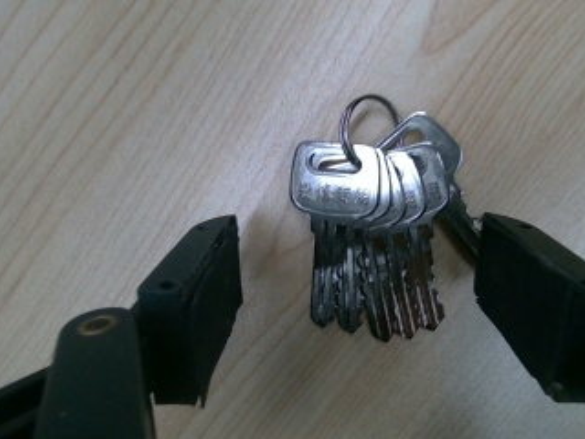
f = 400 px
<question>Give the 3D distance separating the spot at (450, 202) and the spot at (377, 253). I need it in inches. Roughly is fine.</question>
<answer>About 1 inch.</answer>
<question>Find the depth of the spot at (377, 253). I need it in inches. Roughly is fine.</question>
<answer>Around 4 inches.</answer>
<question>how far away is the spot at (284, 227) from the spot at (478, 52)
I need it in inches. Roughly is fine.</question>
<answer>I'd say 3 inches.</answer>
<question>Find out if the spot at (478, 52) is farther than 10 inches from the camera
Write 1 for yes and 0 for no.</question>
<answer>0</answer>
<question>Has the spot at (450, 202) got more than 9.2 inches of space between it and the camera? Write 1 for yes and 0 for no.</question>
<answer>0</answer>
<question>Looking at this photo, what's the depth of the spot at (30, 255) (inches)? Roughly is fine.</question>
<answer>5 inches from the camera.</answer>
